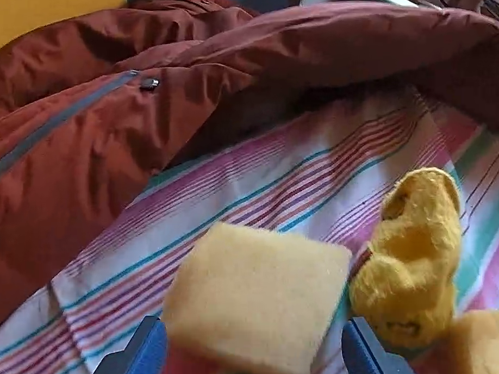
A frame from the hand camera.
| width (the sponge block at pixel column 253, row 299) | 6 cm |
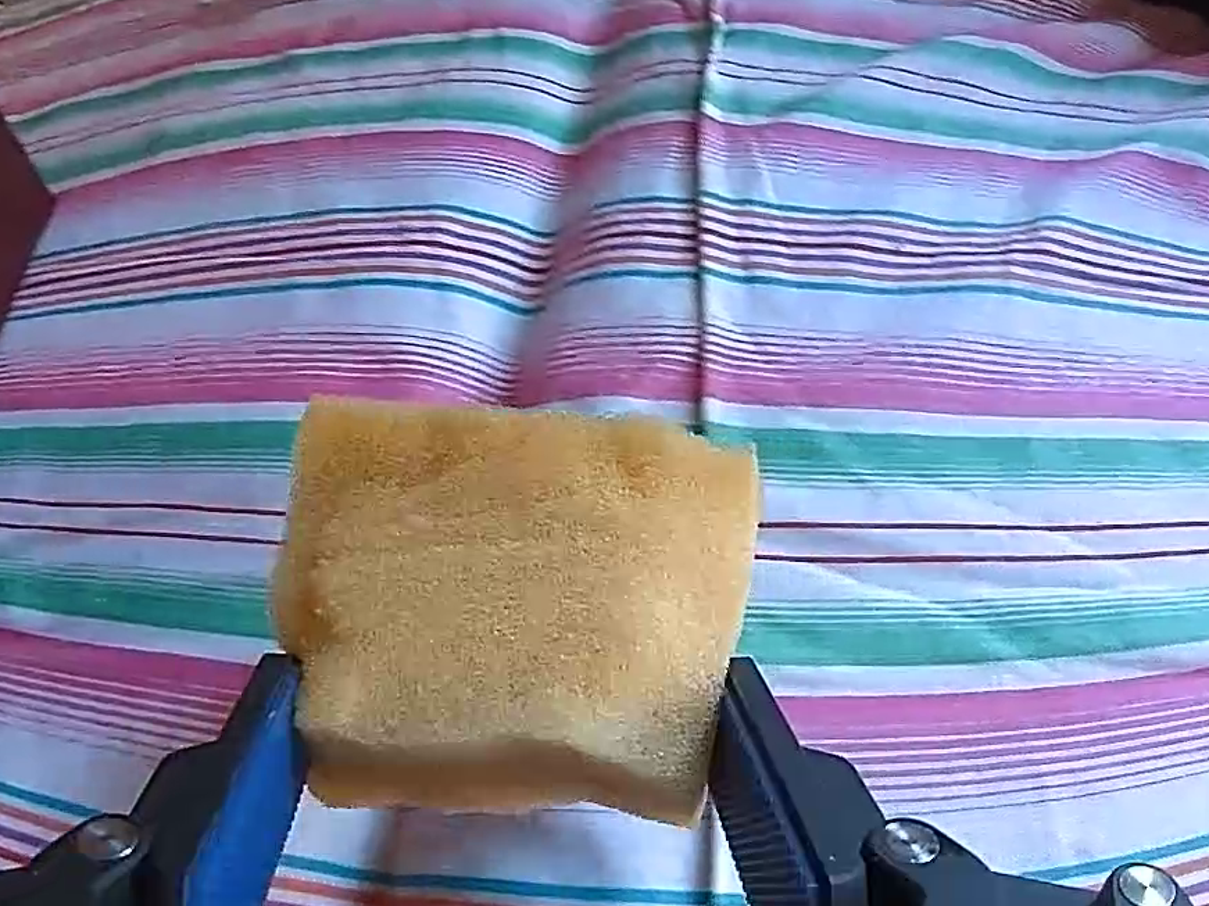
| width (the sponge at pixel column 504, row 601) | 6 cm |
